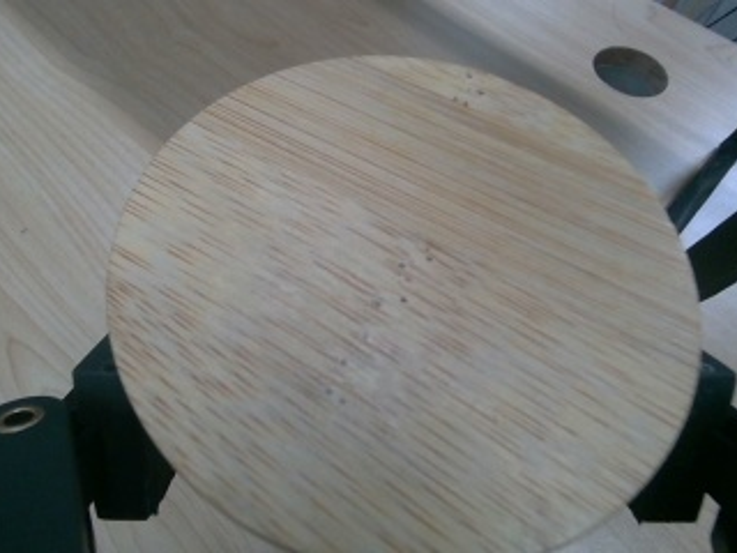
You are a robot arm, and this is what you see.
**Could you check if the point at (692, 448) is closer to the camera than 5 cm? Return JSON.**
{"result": false}

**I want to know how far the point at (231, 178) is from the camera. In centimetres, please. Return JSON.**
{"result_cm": 5.9}

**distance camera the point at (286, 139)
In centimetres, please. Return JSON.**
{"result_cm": 6.1}

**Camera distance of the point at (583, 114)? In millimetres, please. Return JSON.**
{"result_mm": 322}

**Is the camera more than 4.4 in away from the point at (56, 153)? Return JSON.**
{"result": true}

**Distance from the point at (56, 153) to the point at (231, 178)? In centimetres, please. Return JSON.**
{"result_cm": 26.9}

